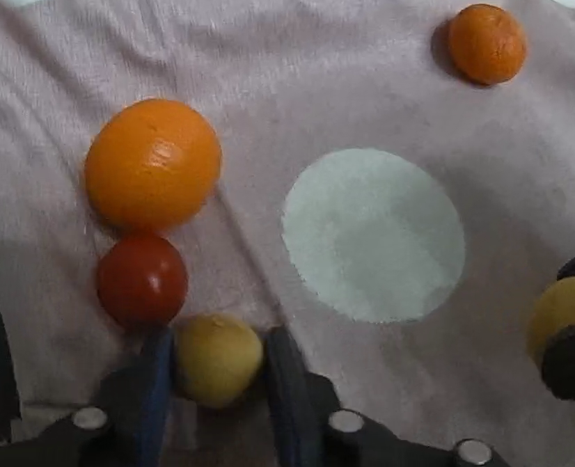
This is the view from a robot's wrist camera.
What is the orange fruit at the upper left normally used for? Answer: Eating or making juice
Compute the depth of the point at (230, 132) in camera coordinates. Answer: approximately 16 cm
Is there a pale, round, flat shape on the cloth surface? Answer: Yes, there is a pale, round, flat shape on the cloth surface.
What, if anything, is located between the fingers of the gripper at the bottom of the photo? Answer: A round yellow object is between the gripper's dark fingers.
